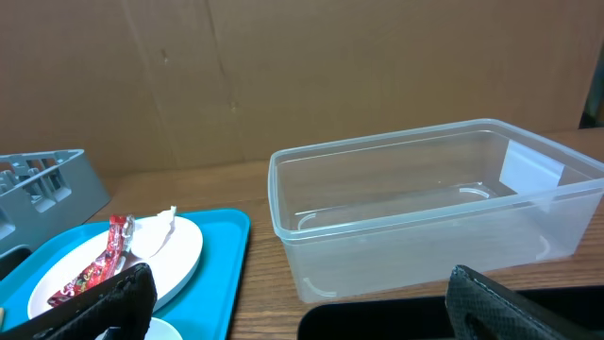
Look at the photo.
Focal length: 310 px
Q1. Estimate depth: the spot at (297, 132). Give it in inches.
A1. 24.3

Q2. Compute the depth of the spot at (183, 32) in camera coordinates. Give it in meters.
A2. 0.529

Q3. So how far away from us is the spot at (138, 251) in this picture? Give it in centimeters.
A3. 38.4

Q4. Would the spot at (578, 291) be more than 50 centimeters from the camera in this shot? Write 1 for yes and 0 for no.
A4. 0

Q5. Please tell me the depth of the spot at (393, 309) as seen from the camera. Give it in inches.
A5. 9.7

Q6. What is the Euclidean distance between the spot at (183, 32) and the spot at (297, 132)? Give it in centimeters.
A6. 27.2

